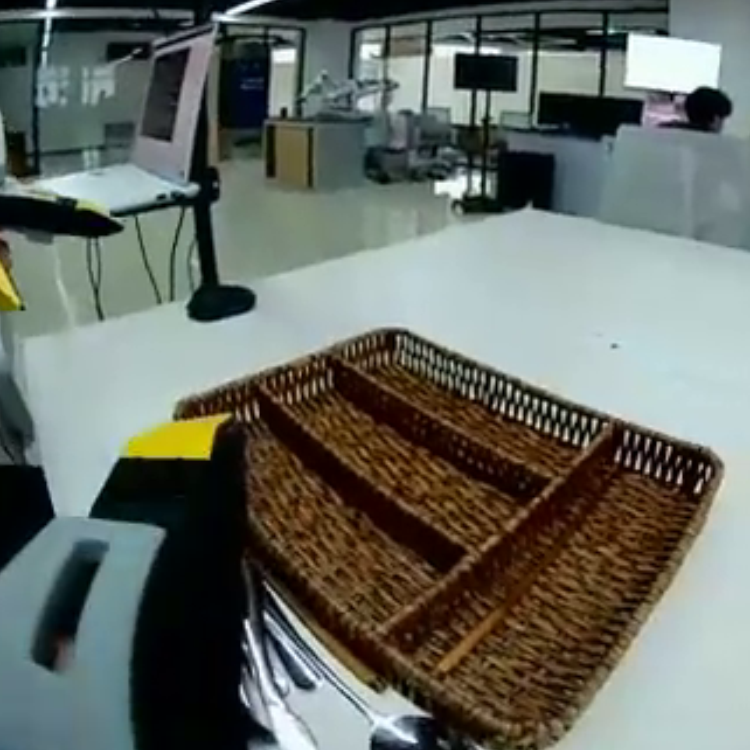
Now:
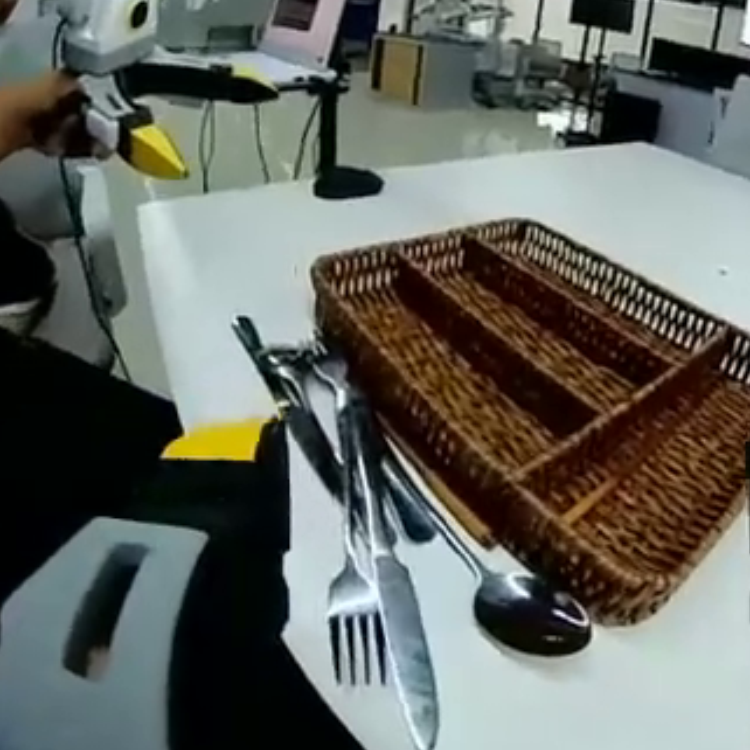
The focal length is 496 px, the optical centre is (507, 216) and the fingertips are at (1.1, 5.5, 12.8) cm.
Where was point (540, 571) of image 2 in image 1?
[431, 710]
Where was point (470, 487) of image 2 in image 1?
[346, 636]
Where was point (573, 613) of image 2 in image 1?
out of view
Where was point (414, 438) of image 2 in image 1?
[290, 585]
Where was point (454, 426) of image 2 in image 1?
[317, 581]
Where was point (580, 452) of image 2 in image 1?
[457, 588]
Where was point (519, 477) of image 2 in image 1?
[384, 633]
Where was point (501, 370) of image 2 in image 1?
[372, 504]
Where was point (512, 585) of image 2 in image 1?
[402, 730]
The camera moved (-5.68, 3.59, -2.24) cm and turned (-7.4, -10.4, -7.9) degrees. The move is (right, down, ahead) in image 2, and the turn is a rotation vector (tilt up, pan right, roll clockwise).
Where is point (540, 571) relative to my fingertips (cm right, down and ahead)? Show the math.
Same point in image 1: (431, 710)
Lens distortion: too large to triangulate
Depth by eye ≈ 20.6 cm
Right of the camera ≈ 1.7 cm
Down from the camera ≈ 18.3 cm
Offset = (right, down, depth) − fingertips = (1.7, 18.3, 20.6) − (1.1, 5.5, 12.8) = (0.6, 12.8, 7.8) cm
Is that point where the fingertips would close? no
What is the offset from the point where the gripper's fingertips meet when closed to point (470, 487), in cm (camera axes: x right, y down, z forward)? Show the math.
Same point in image 1: (346, 636)
Lens distortion: too large to triangulate
Depth by eye ≈ 24.4 cm
Right of the camera ≈ -2.1 cm
Down from the camera ≈ 15.0 cm
Offset = (right, down, depth) − fingertips = (-2.1, 15.0, 24.4) − (1.1, 5.5, 12.8) = (-3.2, 9.5, 11.6) cm
Is that point where the fingertips would close? no
